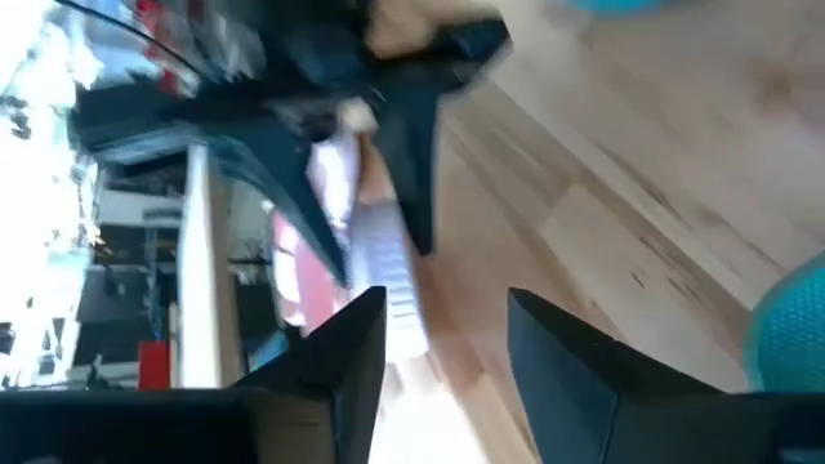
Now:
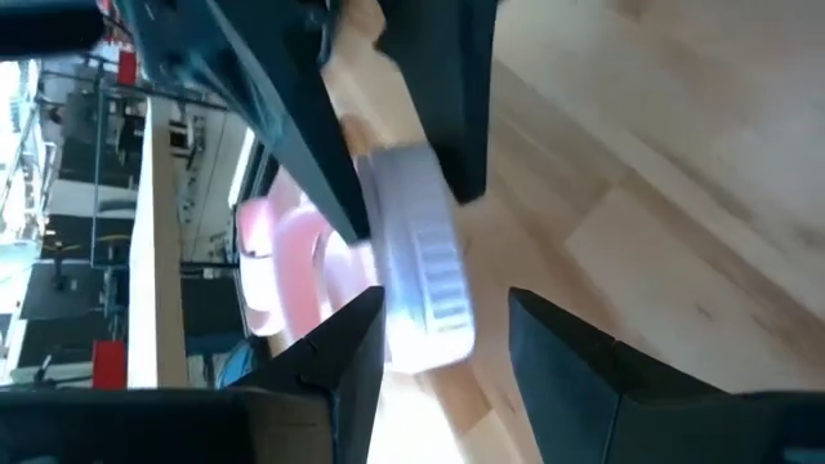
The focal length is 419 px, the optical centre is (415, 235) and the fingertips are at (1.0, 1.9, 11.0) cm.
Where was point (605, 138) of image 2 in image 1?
[568, 144]
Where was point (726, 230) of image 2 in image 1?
[653, 213]
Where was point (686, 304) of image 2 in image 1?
[625, 275]
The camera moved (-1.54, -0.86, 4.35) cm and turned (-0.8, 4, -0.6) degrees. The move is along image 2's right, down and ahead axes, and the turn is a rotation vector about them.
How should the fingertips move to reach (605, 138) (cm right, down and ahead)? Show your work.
In image 1: (568, 144)
Lens distortion: small
With the camera's turn undone = (568, 144) rotated by (0.8, -4, 0.6) degrees = (537, 141)
Parallax in x = 537 - 605 = -68 px
Pixels from centre = 537 - 415 = 122 px
Depth = (focal length * move right - pixels from centre * move ahead) / parallax = (419 * (-1.54) - 122 * 4.35) / (-68) = (-645.26 - 530.7) / (-68) = -1175.96 / (-68) = 17.3 cm
Right of the camera = (x - centre x) * depth / focal length = (605 - 415) * 17.3 / 419 = 7.8 cm
Down from the camera = (y - centre y) * depth / focal length = (138 - 235) * 17.3 / 419 = -4.0 cm
From the fingertips = (right, down, depth) - fingertips = (7.8, -4.0, 17.3) - (1.0, 1.9, 11.0) = (6.8, -5.9, 6.3) cm
Would the fingertips close on that exact spot? no
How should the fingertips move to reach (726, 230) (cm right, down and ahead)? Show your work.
In image 1: (653, 213)
Lens distortion: small
With the camera's turn undone = (653, 213) rotated by (0.8, -4, 0.6) degrees = (616, 210)
Parallax in x = 616 - 726 = -110 px
Pixels from centre = 616 - 415 = 201 px
Depth = (focal length * move right - pixels from centre * move ahead) / parallax = (419 * (-1.54) - 201 * 4.35) / (-110) = (-645.26 - 874.35) / (-110) = -1519.61 / (-110) = 13.8 cm
Right of the camera ≈ 10.4 cm
Down from the camera ≈ -0.2 cm
From the fingertips = (right, down, depth) - fingertips = (10.4, -0.2, 13.8) - (1.0, 1.9, 11.0) = (9.4, -2.1, 2.8) cm
Would the fingertips close on that exact spot? no
